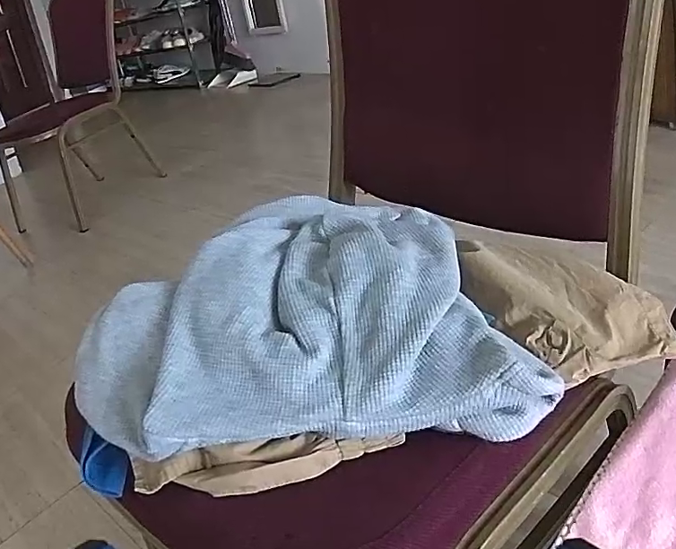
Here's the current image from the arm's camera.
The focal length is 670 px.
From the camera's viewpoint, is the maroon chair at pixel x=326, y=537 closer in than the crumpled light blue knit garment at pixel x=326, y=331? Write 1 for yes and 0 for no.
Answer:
1
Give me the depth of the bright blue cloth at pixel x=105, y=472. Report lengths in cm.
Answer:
46.6
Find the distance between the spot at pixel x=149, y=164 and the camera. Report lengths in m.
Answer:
2.744
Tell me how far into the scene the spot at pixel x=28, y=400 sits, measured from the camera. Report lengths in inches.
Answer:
54.1
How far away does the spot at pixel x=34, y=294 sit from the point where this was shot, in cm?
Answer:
186.9
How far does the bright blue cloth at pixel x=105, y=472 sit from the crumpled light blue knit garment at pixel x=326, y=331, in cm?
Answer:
20.1
